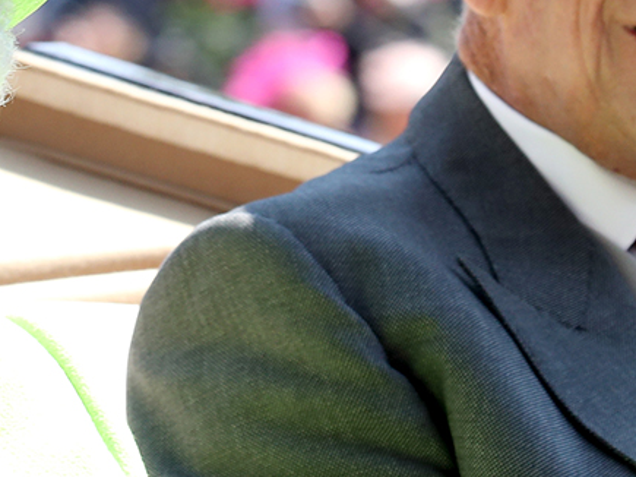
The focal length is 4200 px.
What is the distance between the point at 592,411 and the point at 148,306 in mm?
568

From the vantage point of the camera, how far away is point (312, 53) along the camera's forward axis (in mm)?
13553

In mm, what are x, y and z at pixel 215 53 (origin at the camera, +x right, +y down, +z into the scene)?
(-369, -667, 15140)

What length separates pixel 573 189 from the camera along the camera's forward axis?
501 centimetres

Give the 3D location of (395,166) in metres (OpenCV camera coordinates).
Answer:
(0.09, -0.09, 5.00)

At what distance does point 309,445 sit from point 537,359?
0.28 metres

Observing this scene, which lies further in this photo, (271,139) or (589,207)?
(271,139)

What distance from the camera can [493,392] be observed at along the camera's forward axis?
4.43 meters

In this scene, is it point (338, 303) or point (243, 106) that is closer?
point (338, 303)

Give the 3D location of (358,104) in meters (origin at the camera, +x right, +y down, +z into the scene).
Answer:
(0.15, -0.48, 15.04)

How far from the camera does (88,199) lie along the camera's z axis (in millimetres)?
6516

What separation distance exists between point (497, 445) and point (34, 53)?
112 inches

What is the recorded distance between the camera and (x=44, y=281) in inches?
230

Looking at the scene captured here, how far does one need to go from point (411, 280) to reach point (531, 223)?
34cm

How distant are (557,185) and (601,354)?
406mm

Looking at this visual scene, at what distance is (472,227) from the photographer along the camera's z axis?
4.83 m

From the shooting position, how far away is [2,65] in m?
4.02

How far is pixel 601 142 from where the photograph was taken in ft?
16.5

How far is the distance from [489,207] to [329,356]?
1.62 ft

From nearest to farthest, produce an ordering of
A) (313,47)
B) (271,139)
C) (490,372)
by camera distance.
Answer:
(490,372) → (271,139) → (313,47)

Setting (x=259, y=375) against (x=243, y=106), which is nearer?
(x=259, y=375)

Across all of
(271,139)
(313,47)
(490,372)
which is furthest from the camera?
(313,47)

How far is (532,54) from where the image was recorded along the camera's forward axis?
508 centimetres
